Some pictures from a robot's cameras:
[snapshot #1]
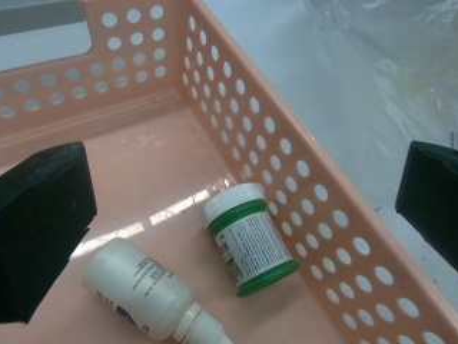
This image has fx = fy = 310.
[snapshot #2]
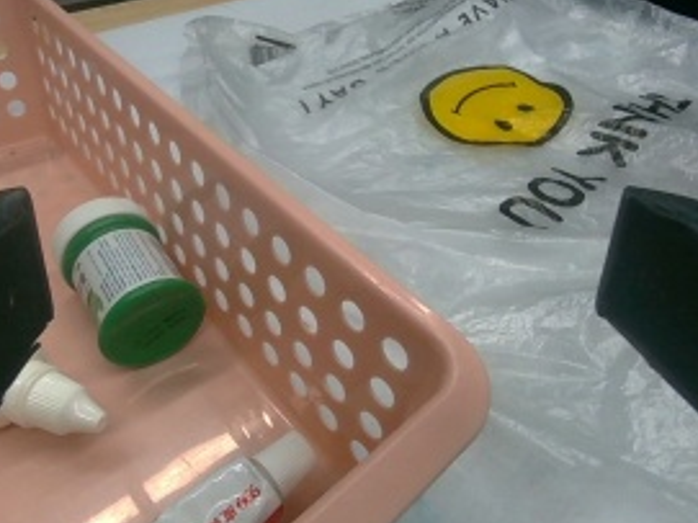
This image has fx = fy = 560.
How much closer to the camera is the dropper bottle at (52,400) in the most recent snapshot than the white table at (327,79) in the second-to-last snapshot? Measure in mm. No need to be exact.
117 millimeters
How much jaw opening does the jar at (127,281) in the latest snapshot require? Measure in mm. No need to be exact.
Roughly 34 millimeters
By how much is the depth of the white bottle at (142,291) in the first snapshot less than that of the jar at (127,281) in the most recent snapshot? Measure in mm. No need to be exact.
40 millimeters
